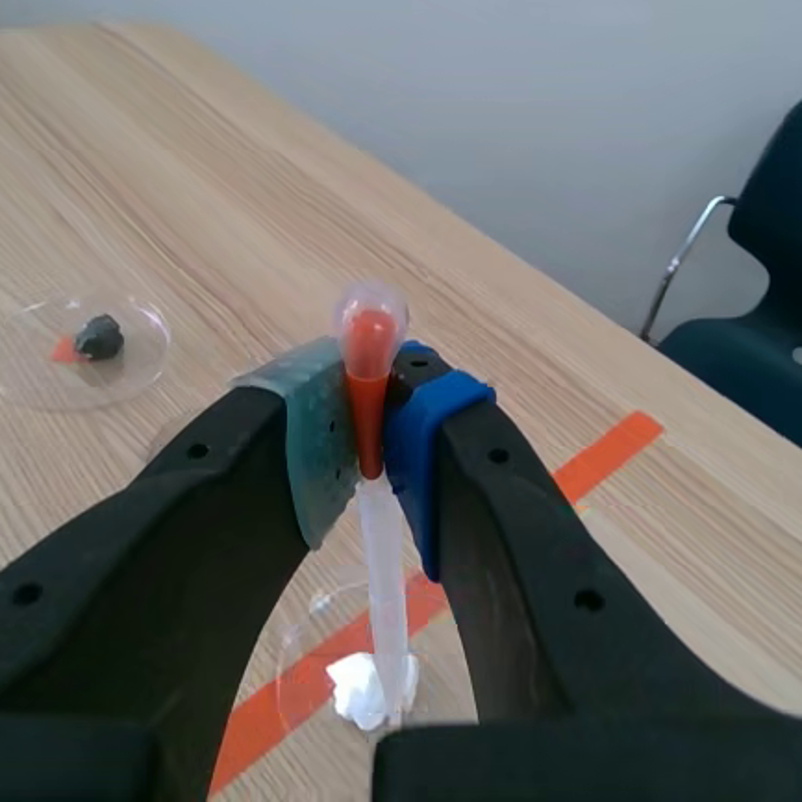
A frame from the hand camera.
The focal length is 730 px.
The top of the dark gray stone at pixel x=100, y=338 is two centimetres above the table.
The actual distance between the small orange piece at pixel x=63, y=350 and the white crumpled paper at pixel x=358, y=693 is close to twenty-four centimetres.
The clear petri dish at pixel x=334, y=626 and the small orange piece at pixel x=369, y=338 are twenty-three centimetres apart.
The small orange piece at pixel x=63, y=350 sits thirty-nine centimetres from the camera.
